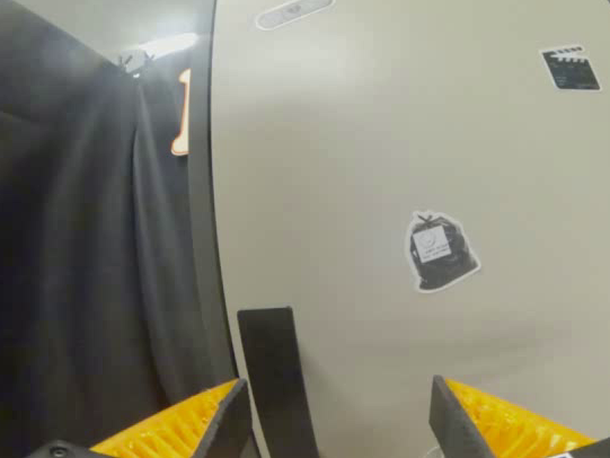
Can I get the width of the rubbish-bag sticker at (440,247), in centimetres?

Best guess: 3.6 cm.

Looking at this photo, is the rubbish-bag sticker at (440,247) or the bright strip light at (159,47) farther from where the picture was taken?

It would be the bright strip light.

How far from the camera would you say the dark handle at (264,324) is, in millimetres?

I'd say 205 mm.

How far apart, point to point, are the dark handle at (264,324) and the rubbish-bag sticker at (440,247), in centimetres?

It comes to 11.2 cm.

